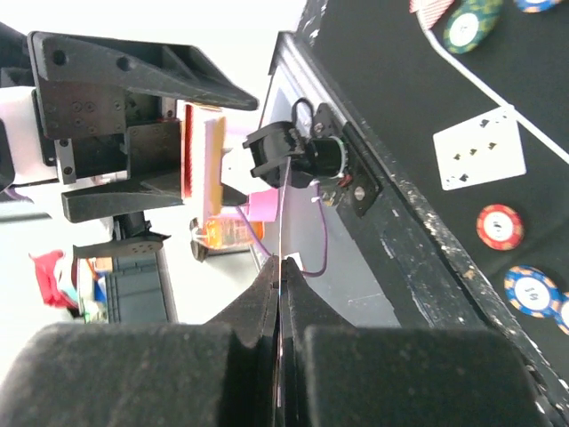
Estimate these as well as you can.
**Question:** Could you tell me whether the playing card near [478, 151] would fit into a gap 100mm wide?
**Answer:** Yes

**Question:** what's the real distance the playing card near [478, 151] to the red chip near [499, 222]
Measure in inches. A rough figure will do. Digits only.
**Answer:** 3

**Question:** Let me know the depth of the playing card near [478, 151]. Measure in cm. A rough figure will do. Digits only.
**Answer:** 34

